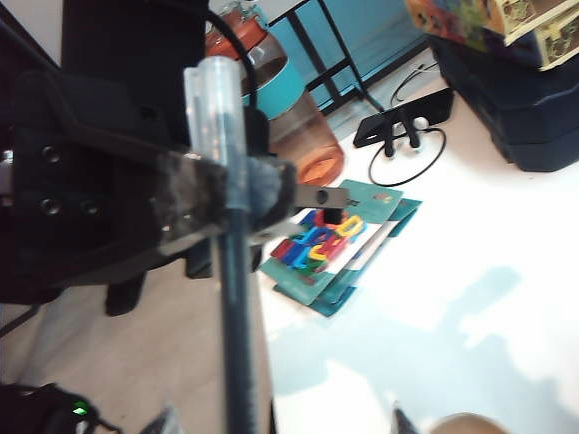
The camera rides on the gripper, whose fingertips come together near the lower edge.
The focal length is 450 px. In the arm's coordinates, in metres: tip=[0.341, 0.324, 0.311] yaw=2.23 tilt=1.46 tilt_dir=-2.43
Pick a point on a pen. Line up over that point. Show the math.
Pen: pixel (237, 331)
Where the gripper would land: (282, 415)
Error right in the picture ≈ -0.001 m
Error up in the picture ≈ 0.010 m
Picture right, in the arm's axes = (cos(yaw), sin(yaw)) = (cos(2.23), sin(2.23)) = (-0.612, 0.790)
Picture up, in the arm's axes = (-sin(yaw), cos(yaw)) = (-0.790, -0.612)
Move = error right × picture right + error up × picture up = -0.001 × (-0.612, 0.790) + 0.010 × (-0.790, -0.612) = (-0.007, -0.007) m
Goal = tip + move = (0.341, 0.324) + (-0.007, -0.007) = (0.334, 0.317) m
Distance to move = √((-0.007)² + (-0.007)²) = 0.010 m
Lined up before the move (within 0.02 m)? 0.010 < 0.02, so yes
